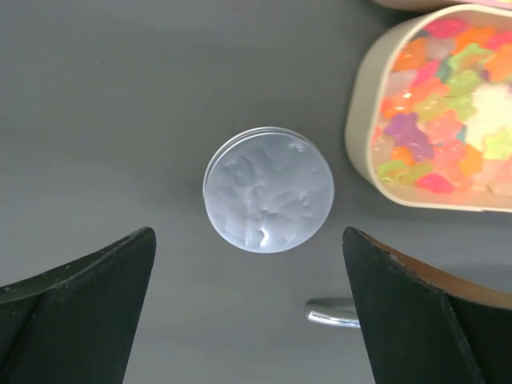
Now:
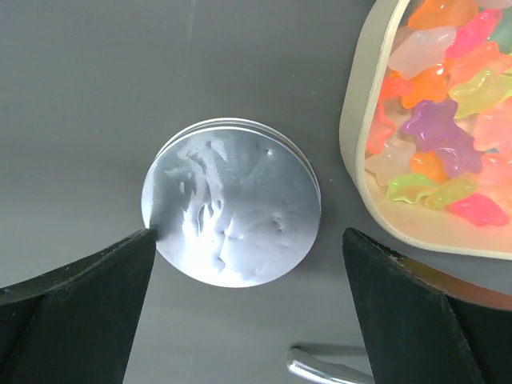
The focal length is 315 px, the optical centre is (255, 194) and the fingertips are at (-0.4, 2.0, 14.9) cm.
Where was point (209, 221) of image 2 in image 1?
[253, 202]
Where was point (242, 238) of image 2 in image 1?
[277, 214]
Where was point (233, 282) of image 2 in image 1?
[270, 249]
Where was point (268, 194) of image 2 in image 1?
[296, 180]
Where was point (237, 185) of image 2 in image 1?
[274, 174]
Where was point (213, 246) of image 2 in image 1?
[256, 222]
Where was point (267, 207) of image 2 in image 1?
[296, 189]
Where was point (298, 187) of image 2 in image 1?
[318, 173]
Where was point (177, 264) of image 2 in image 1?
[229, 237]
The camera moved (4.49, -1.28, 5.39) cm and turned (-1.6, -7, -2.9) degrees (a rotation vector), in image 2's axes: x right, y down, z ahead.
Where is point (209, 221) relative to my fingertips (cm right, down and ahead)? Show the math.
Same point in image 1: (253, 202)
Lens distortion: small
Without the rotation = (253, 202) rotated by (1.6, 7, 2.9) degrees = (291, 194)
Parallax in x = 291 - 209 = 82 px
Pixels from centre = 291 - 255 = 36 px
Depth = (focal length × move right - pixels from centre × move ahead) / parallax = (315 × 4.49 - 36 × 5.39) / 82 = (1414.35 - 194.04) / 82 = 1220.31 / 82 = 14.9 cm
Right of the camera = (x - centre x) × depth / focal length = (209 - 255) × 14.9 / 315 = -2.2 cm
Down from the camera = (y - centre y) × depth / focal length = (221 - 194) × 14.9 / 315 = 1.3 cm
Offset = (right, down, depth) - fingertips = (-2.2, 1.3, 14.9) - (-0.4, 2.0, 14.9) = (-1.8, -0.7, 0.0) cm
If I closed now, would that point be between the fingertips? maybe
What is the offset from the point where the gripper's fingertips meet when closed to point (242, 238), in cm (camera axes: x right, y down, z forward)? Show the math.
Same point in image 1: (277, 214)
Lens distortion: small
Without the rotation = (277, 214) rotated by (1.6, 7, 2.9) degrees = (315, 208)
Parallax in x = 315 - 242 = 73 px
Pixels from centre = 315 - 255 = 60 px
Depth = (focal length × move right - pixels from centre × move ahead) / parallax = (315 × 4.49 - 60 × 5.39) / 73 = (1414.35 - 323.4) / 73 = 1090.95 / 73 = 14.9 cm
Right of the camera = (x - centre x) × depth / focal length = (242 - 255) × 14.9 / 315 = -0.6 cm
Down from the camera = (y - centre y) × depth / focal length = (238 - 194) × 14.9 / 315 = 2.1 cm
Offset = (right, down, depth) - fingertips = (-0.6, 2.1, 14.9) - (-0.4, 2.0, 14.9) = (-0.2, 0.1, 0.0) cm
If I closed now, would that point be between the fingertips? yes
